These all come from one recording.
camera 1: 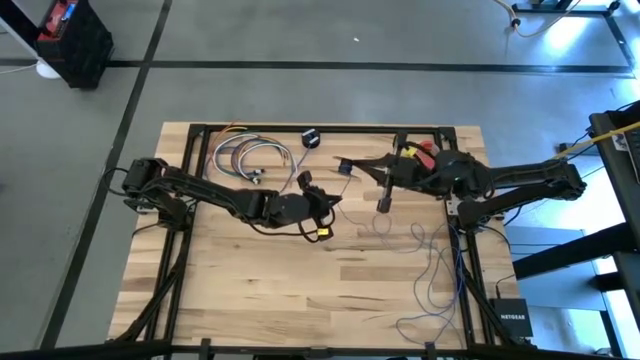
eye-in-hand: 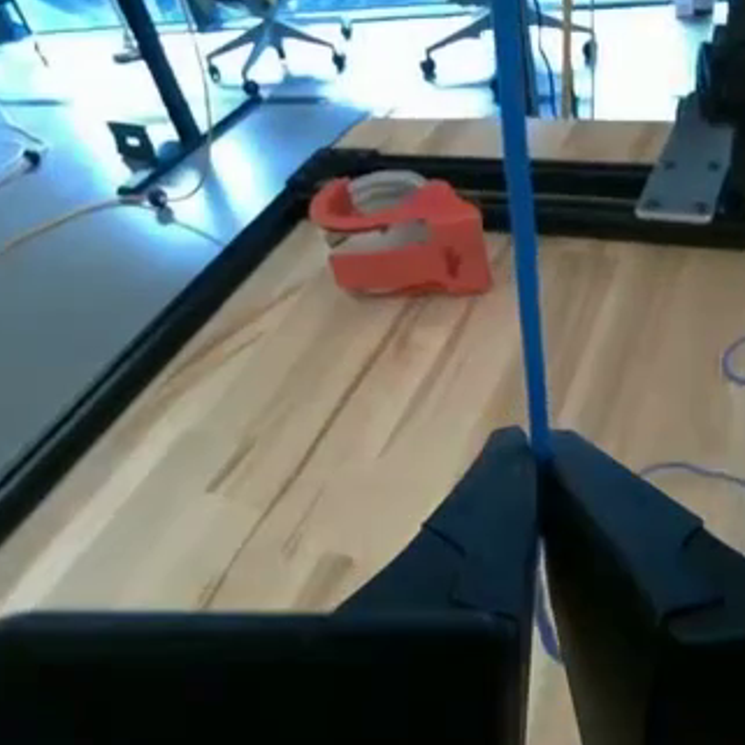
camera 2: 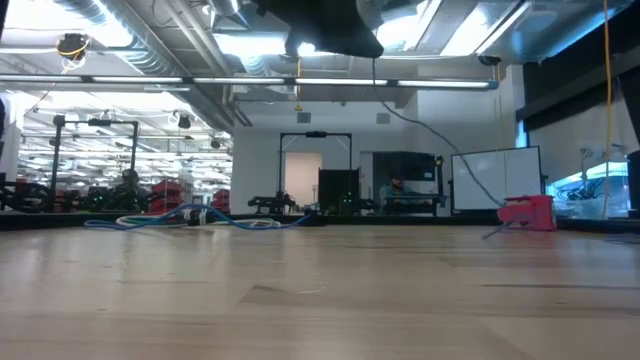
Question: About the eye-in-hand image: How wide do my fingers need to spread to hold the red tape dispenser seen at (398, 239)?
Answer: around 11.1 cm

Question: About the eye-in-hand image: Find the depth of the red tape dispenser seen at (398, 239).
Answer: around 48.7 cm

